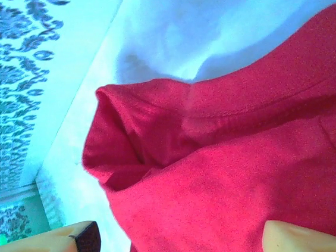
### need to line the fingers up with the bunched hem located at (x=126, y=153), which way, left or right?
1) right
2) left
2) left

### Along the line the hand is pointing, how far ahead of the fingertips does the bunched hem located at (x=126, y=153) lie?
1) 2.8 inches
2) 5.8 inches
1) 2.8 inches

